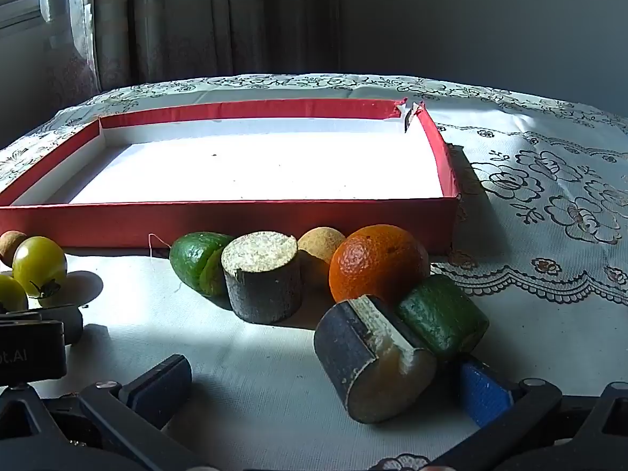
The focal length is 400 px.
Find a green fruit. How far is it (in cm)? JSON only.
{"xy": [195, 255], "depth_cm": 17.8}
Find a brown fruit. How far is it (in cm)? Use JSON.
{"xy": [7, 243], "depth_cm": 19.8}
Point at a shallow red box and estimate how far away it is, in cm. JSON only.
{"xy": [132, 176], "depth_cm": 30.4}
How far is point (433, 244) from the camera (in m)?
0.21
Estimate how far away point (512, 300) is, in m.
0.19
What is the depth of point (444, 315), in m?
0.14
